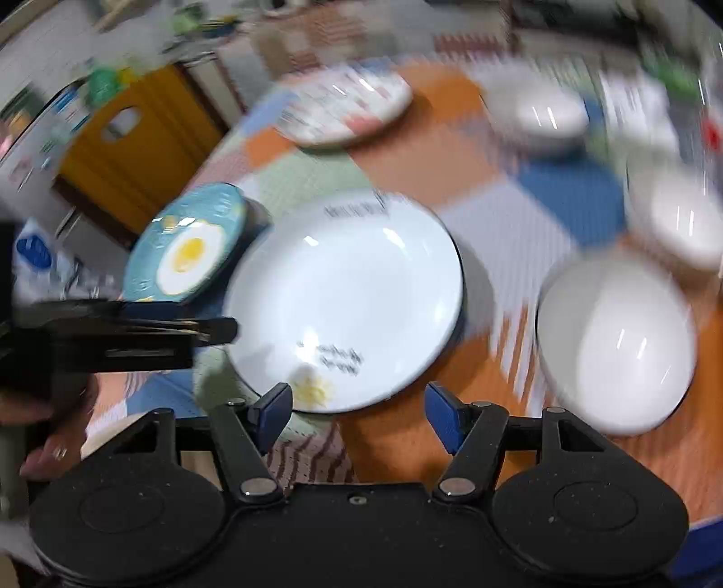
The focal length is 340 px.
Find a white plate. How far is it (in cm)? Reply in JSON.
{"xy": [344, 299], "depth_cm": 28.3}
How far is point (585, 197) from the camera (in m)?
0.267
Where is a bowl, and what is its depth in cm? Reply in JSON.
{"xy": [615, 344], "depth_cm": 19.2}
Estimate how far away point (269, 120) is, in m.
0.515
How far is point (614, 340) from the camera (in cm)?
19.3
